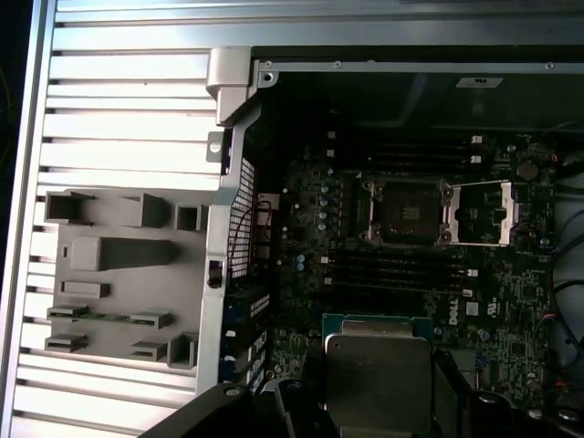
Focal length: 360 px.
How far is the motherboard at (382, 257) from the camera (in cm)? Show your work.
Real size: about 28.1 cm
Edge pixels: (272, 249), (547, 271)
Size in the image = sqrt((547 - 272)^2 + (271 - 249)^2) = 276 px
Distance = focal length * real size / size in the image = 360 * 28.1 / 276 = 36.7 cm
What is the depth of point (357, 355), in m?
0.145
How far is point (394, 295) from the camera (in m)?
0.380
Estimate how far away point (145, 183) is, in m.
0.442
